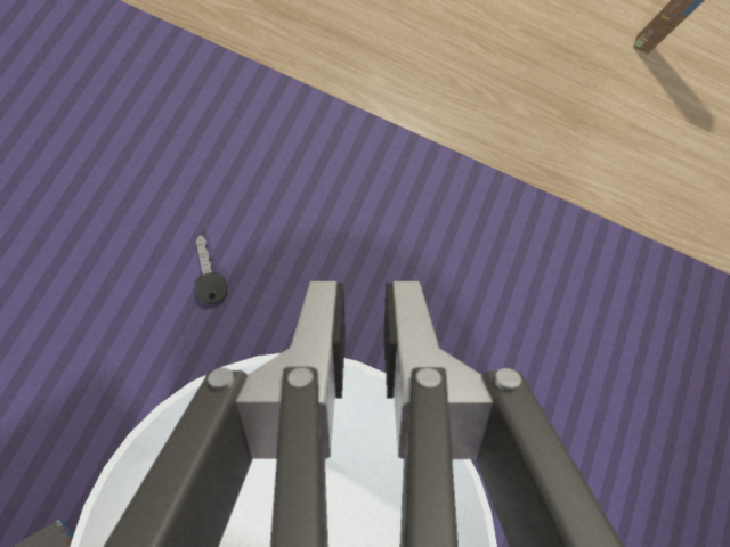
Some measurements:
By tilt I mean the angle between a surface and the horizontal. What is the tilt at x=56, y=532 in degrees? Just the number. 90
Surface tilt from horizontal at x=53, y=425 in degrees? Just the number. 0
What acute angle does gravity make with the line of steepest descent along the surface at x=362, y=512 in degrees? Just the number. 84
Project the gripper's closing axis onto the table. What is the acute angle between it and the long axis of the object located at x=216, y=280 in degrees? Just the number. 75
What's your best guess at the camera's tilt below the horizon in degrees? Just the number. 76
